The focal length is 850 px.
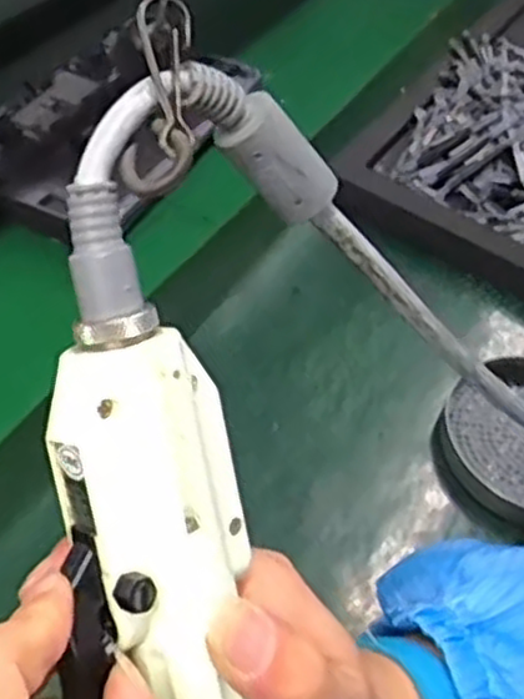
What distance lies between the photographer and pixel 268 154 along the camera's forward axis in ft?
0.75

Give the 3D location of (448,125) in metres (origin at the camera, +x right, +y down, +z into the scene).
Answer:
(0.151, -0.182, 0.686)

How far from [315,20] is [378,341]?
26.01 inches

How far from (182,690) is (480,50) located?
714mm

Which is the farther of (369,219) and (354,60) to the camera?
(354,60)

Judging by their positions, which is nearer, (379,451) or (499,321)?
(379,451)

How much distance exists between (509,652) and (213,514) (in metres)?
0.15

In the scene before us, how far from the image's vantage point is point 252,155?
227 millimetres

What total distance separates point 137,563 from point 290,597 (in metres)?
0.06

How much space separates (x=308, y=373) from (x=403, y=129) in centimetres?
25.4

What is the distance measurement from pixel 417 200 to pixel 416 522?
0.26m

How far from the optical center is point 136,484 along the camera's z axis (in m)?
0.20

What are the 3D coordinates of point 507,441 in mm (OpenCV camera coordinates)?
(147, 54, 520)

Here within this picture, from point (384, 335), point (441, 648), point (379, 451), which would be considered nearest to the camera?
point (441, 648)

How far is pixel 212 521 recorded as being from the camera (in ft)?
0.72

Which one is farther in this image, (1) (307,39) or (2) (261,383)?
(1) (307,39)

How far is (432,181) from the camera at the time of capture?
0.66 meters

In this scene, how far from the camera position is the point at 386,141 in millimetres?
688

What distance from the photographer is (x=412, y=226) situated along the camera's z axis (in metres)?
0.63

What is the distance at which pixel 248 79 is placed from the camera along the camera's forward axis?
2.436 ft

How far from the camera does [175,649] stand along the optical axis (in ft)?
0.69

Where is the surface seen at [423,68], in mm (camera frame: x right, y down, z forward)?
(143, -250, 747)

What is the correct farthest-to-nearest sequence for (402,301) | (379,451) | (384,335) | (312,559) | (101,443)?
1. (384,335)
2. (379,451)
3. (312,559)
4. (402,301)
5. (101,443)
